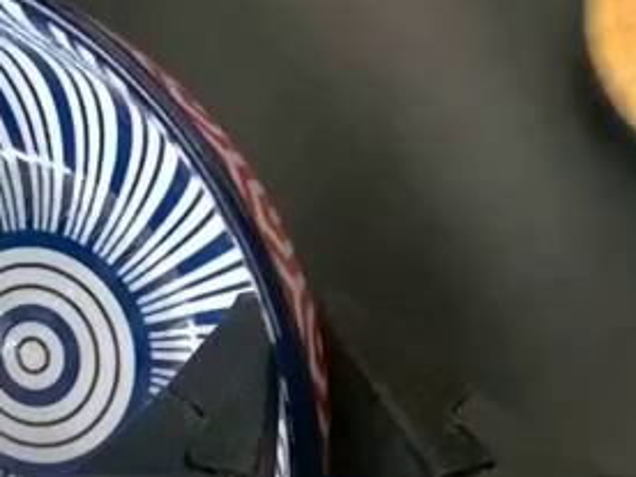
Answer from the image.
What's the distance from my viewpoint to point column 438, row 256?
32.7 centimeters
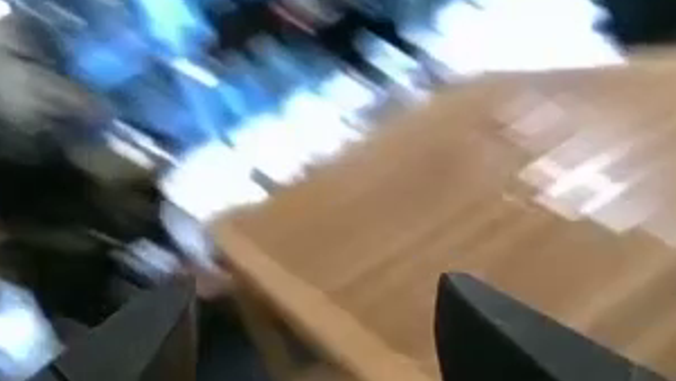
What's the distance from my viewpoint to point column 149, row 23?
326.9 centimeters
